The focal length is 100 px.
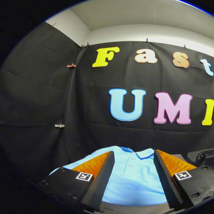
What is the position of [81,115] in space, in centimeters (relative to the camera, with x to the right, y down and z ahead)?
(-27.3, 10.0, 97.3)

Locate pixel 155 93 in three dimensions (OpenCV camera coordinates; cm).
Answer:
(40.3, -13.3, 72.6)

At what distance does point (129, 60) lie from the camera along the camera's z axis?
33.22 inches

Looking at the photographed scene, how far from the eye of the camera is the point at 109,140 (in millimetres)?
832

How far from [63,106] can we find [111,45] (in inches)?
38.96

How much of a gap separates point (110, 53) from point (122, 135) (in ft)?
3.271

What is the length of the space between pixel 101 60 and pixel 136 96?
2.062 ft

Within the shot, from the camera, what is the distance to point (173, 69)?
0.677 meters

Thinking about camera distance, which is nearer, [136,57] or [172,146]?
[172,146]

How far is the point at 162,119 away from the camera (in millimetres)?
686

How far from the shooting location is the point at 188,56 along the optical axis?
0.612 meters

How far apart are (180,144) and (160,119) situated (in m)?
0.342

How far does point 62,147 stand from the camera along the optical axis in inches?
37.86

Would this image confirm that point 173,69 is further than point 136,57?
No

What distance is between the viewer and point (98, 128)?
884 mm

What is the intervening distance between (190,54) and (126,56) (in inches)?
30.04

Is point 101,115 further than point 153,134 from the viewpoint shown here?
Yes

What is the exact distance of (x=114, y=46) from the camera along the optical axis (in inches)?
36.81

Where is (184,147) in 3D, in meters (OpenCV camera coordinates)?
(0.664, 0.430, 0.576)

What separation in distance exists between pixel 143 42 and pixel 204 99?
994 mm

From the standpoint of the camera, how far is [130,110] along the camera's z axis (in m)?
0.789
